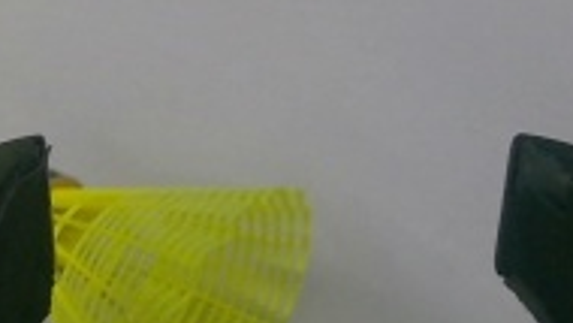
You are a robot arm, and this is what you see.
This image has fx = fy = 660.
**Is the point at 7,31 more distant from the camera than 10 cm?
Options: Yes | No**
Yes

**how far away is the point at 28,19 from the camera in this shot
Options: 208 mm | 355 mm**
208 mm

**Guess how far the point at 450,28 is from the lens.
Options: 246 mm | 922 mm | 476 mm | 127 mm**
246 mm

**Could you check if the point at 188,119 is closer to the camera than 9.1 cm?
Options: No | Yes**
No

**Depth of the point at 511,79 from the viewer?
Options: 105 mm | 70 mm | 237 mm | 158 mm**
237 mm

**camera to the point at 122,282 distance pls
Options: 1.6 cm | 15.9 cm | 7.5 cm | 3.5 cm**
15.9 cm

